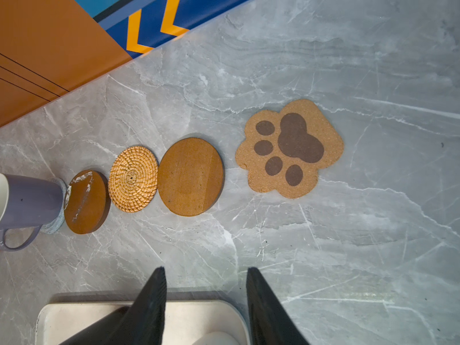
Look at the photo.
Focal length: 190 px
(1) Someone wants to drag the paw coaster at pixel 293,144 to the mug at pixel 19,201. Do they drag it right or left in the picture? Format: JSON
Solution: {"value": "left"}
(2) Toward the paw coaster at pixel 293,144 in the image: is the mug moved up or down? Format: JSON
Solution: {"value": "up"}
